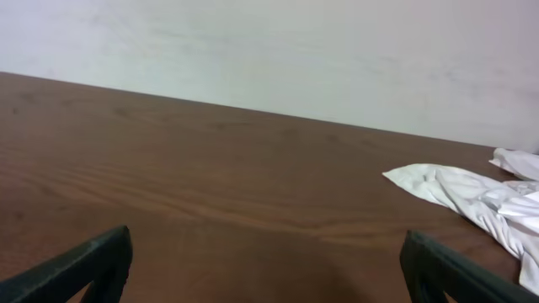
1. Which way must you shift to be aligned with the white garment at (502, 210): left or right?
right
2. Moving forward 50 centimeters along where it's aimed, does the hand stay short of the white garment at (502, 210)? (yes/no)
no
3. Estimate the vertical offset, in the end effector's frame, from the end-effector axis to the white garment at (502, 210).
down by 15.4 centimeters
